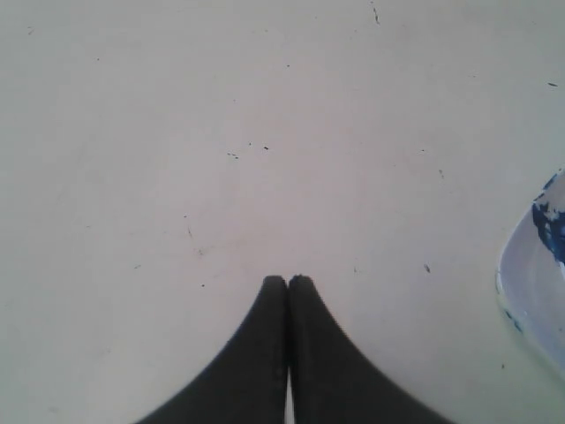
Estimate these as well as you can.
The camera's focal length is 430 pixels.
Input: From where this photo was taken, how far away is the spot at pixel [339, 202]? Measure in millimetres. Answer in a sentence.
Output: I'd estimate 265mm.
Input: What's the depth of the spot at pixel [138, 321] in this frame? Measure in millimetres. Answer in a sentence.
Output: It's about 218mm away.
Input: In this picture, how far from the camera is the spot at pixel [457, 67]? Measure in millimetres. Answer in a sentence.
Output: It's 359mm away.
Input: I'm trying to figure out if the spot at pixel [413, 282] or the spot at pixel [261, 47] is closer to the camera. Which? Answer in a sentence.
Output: Pretty sure it's the spot at pixel [413, 282].
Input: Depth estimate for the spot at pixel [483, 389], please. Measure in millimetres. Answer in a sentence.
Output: It's roughly 197mm from the lens.
